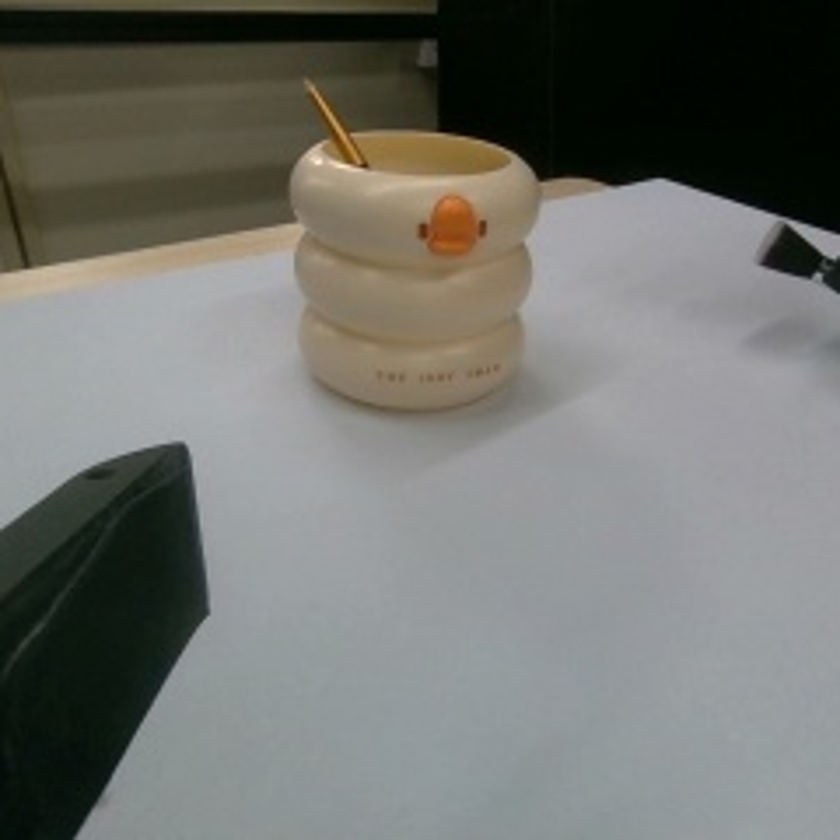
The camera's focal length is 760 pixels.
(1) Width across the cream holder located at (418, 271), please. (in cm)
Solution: Just about 9.6 cm.
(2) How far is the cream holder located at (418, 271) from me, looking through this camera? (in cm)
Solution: Somewhere near 28.9 cm.
